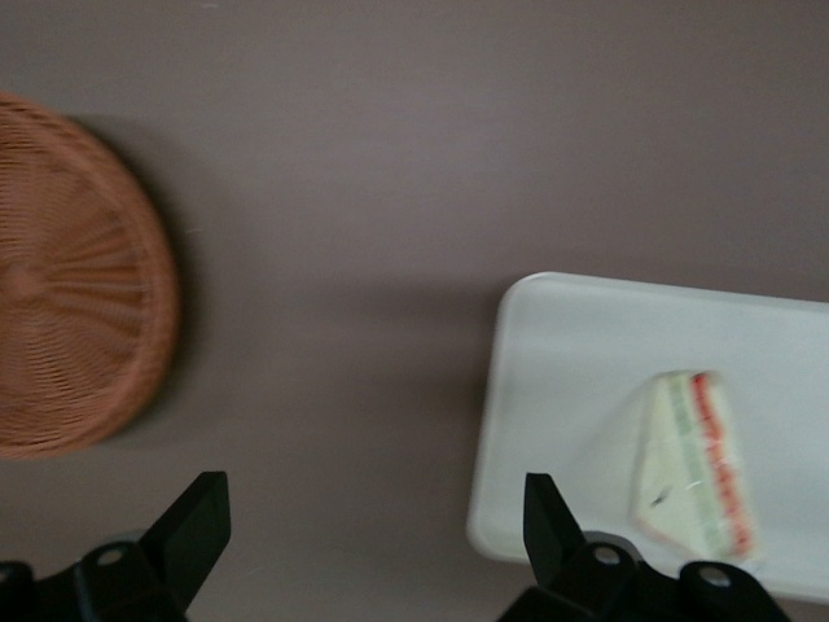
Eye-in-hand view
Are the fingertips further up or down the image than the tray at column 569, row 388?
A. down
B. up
A
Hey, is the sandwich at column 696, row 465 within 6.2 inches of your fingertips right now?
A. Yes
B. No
B
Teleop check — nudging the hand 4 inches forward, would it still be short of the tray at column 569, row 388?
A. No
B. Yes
B
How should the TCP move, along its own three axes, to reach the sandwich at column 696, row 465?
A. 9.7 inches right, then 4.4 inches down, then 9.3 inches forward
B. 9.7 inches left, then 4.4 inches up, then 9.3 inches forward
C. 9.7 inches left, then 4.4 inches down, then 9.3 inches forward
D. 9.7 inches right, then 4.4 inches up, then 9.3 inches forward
A
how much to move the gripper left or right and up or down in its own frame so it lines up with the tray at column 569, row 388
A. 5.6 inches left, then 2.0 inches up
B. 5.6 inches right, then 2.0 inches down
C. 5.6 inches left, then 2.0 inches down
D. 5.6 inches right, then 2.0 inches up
B
